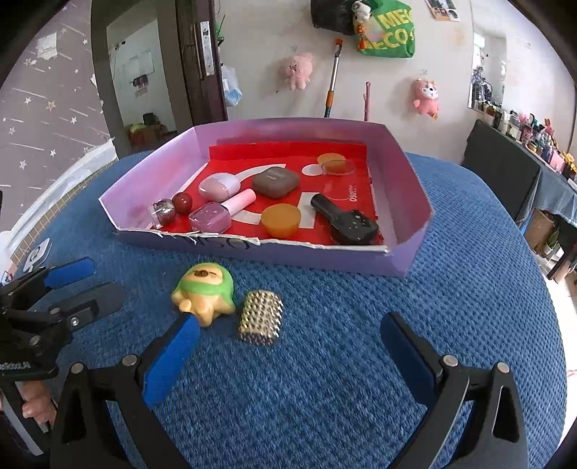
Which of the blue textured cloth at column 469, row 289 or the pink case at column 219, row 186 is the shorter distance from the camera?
blue textured cloth

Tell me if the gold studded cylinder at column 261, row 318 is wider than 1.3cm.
Yes.

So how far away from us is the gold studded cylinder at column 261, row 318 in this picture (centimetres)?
12.9

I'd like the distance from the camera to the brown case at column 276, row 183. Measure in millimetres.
246

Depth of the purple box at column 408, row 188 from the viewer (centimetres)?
16.9

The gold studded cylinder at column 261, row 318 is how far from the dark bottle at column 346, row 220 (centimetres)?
11.1

